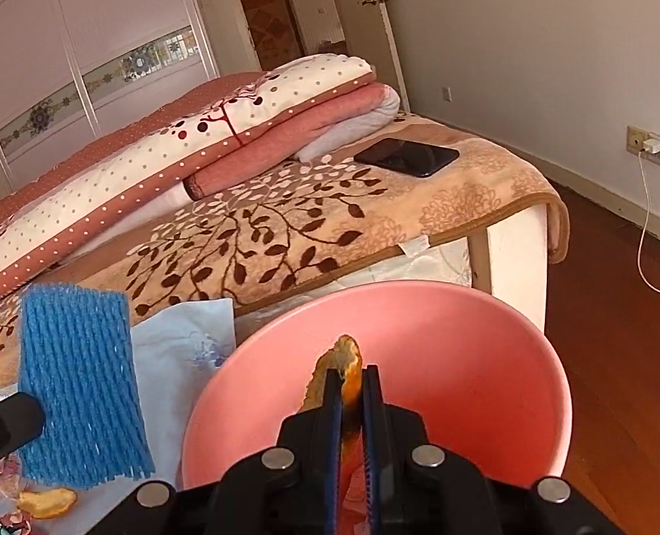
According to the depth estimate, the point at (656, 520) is thirty-nine centimetres from the camera.
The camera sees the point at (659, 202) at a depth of eighty-nine centimetres.
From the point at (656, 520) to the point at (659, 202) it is ninety-one centimetres.
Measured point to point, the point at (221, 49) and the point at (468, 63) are one hundred seventy-three centimetres apart.
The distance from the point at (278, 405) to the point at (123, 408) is sixteen centimetres.
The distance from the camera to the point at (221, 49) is two hundred forty-eight centimetres.
